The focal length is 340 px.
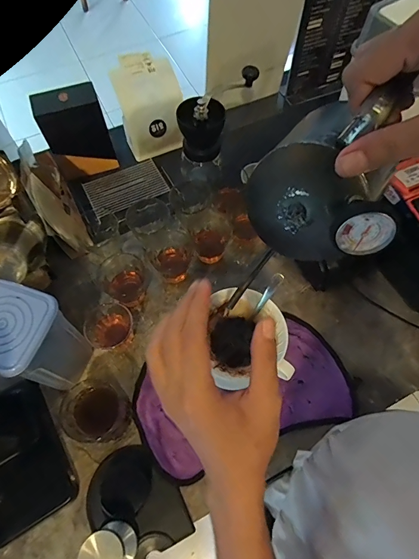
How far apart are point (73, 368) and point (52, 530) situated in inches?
8.56

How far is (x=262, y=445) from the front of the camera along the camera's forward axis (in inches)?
10.01

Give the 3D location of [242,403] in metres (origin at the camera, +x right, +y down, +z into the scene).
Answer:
(0.025, 0.092, 0.254)

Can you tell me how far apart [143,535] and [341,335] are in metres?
0.424

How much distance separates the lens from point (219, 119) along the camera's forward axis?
24.68 inches

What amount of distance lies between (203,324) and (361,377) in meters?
0.420

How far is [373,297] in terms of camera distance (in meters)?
0.623

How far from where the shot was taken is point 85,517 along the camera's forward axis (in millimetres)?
478

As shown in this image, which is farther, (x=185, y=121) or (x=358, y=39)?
(x=185, y=121)

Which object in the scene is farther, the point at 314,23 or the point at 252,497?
the point at 314,23

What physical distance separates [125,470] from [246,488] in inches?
11.13

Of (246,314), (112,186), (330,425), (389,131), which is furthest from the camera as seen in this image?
(112,186)

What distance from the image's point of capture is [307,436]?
0.525 metres

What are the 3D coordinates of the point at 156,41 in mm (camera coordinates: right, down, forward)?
(-349, -1571, 2264)

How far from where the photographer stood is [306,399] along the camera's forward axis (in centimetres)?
54.3

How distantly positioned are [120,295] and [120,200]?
187 mm

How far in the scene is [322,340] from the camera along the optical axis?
587mm

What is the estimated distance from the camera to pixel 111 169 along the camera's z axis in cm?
74.5

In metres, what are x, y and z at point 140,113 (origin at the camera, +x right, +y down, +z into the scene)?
(-0.142, -0.340, 0.704)

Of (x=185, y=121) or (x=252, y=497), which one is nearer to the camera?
(x=252, y=497)

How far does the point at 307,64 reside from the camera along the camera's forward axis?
31.26 inches

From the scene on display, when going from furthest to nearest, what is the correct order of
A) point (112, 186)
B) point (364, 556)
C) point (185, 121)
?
point (112, 186)
point (185, 121)
point (364, 556)

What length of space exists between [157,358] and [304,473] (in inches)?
10.88
